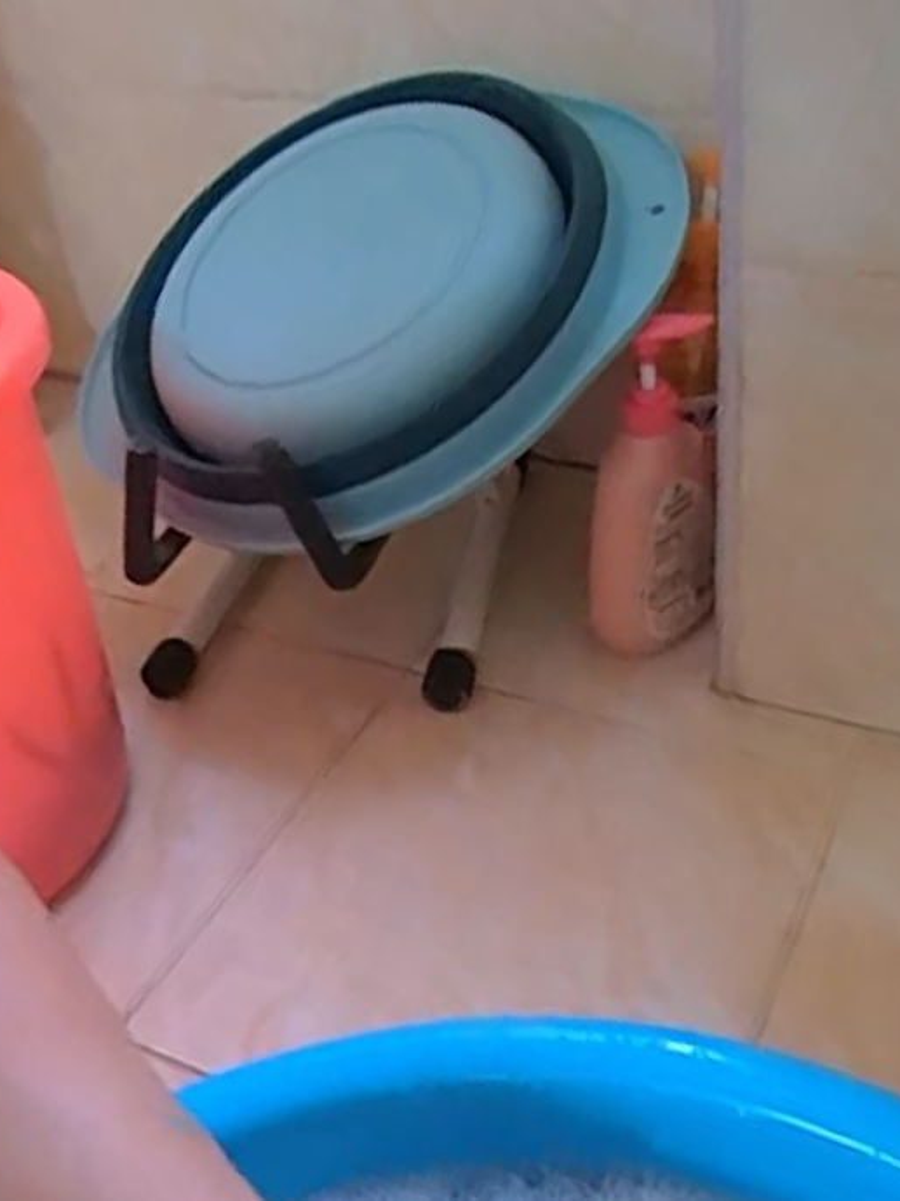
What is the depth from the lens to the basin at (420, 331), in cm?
76.0
